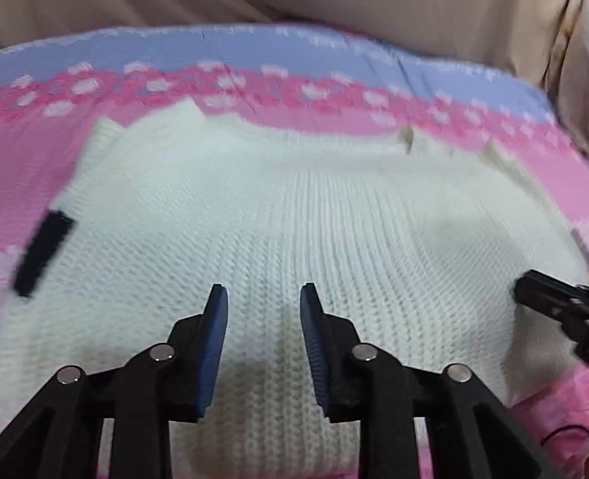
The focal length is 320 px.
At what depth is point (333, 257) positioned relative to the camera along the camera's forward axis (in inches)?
7.03

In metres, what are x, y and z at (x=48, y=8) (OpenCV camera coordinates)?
(-0.479, -0.451, 0.359)

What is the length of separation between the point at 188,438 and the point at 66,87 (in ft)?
1.292

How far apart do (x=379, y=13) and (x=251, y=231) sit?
0.575 metres

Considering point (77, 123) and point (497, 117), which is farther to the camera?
point (497, 117)

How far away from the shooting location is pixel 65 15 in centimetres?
39.3

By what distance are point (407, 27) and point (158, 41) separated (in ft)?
1.600

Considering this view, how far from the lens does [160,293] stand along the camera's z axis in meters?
0.141

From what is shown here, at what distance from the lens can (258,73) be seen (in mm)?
375

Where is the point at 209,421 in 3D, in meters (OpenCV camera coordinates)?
(-0.031, 0.072, 0.108)

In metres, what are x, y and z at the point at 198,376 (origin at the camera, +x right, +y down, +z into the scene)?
(-0.024, 0.036, 0.074)

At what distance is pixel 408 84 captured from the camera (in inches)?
17.94

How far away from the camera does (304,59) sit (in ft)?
1.390

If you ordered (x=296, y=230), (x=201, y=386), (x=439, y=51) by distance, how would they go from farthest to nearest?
(x=439, y=51), (x=296, y=230), (x=201, y=386)

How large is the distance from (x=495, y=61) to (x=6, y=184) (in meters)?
0.918

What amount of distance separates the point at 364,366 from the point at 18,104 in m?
0.432

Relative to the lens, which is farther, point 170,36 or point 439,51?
point 439,51

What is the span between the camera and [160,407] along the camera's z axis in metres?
0.062

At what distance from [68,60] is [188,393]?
1.572 feet

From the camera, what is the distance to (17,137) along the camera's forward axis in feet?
0.711

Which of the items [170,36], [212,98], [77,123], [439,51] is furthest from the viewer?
[439,51]

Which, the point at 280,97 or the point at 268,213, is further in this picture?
the point at 280,97

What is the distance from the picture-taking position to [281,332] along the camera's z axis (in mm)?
139
